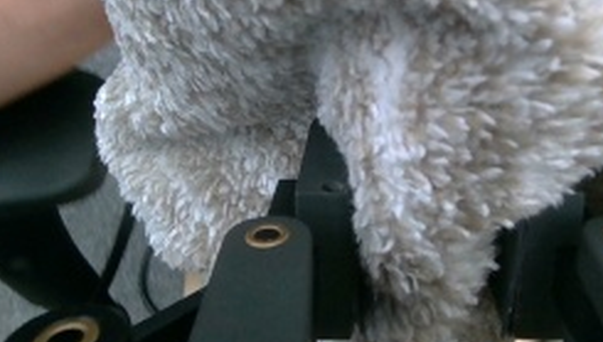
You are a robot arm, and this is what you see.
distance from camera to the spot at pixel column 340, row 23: 76 mm
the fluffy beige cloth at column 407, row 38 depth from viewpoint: 70 mm
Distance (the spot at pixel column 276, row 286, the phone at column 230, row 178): Can't see any phone
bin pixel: Bin not visible
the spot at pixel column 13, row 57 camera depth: 263 mm
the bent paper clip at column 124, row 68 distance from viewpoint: Not in this picture
